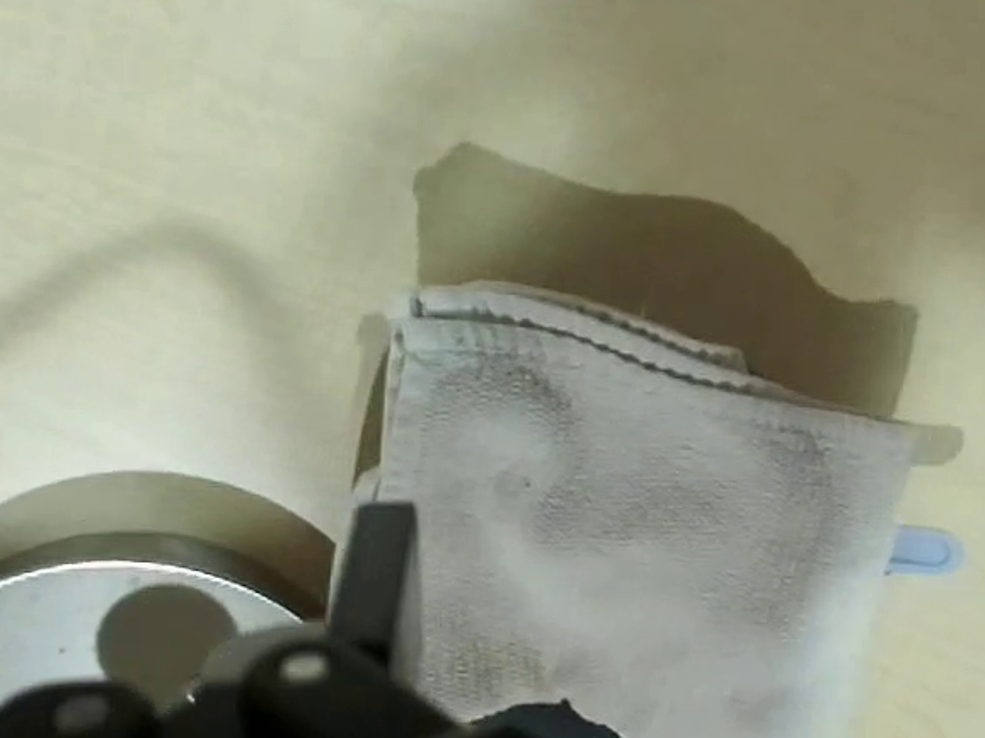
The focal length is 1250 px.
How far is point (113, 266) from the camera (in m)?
0.453
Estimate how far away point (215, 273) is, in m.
0.459
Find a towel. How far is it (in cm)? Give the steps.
Pixel: (653, 500)
Edge pixels: (375, 469), (880, 609)
Apparent size = sqrt((880 - 375)^2 + (609 - 469)^2) = 524 px
True size: about 19.7 cm
Depth = focal length * true size / apparent size = 1250 * 19.7 / 524 = 47.0 cm
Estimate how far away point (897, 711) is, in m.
0.575
